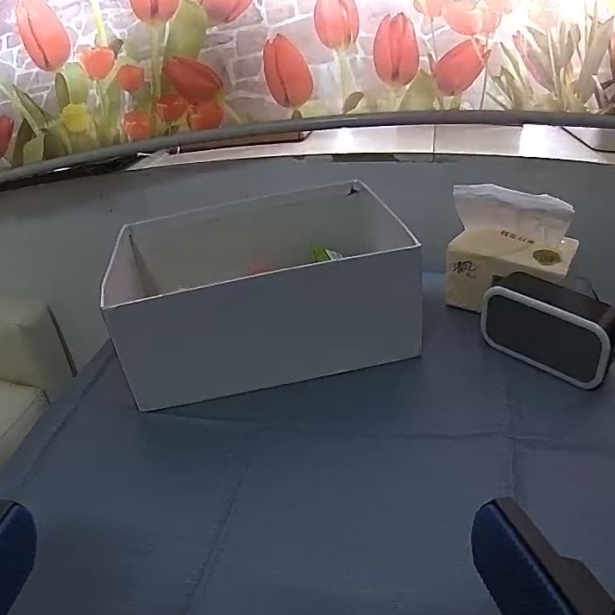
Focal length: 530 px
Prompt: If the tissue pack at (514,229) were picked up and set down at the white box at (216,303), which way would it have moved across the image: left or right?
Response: left

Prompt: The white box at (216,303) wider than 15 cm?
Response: yes

